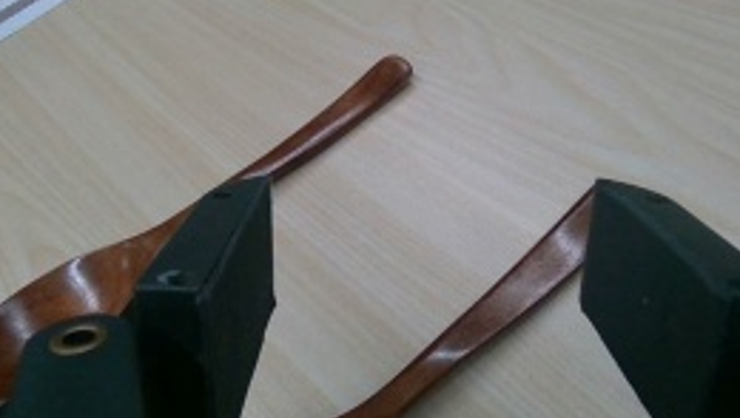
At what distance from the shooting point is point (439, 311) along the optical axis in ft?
0.62

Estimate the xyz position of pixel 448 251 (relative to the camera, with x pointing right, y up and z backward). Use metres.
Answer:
(0.025, -0.013, -0.199)

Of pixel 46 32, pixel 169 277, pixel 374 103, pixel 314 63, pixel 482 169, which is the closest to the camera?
pixel 169 277

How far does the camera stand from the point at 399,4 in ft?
0.90

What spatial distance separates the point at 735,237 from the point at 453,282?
0.09 meters

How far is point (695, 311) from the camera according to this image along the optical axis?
75mm

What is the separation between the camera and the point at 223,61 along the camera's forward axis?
0.887ft

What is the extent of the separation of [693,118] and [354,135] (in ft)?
0.39

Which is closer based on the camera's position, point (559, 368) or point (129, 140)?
point (559, 368)

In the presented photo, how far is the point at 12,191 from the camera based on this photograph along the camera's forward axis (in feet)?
0.80

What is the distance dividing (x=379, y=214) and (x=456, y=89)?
2.47 inches

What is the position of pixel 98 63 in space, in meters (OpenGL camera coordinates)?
(-0.126, 0.067, -0.283)

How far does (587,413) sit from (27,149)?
235mm

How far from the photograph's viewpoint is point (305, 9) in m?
0.28

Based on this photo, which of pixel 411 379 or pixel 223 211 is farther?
pixel 411 379

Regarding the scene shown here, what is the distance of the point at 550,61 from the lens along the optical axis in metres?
0.24

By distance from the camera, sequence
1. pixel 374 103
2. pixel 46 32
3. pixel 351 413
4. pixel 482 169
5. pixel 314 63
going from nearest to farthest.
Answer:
pixel 351 413 → pixel 482 169 → pixel 374 103 → pixel 314 63 → pixel 46 32

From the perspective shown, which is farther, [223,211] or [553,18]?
[553,18]

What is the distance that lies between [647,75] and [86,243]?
0.21 meters

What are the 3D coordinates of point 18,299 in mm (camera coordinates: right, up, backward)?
(-112, -29, -198)

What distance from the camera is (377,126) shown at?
9.20 inches

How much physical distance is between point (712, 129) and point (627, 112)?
0.03 meters

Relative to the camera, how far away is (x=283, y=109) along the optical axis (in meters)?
0.25
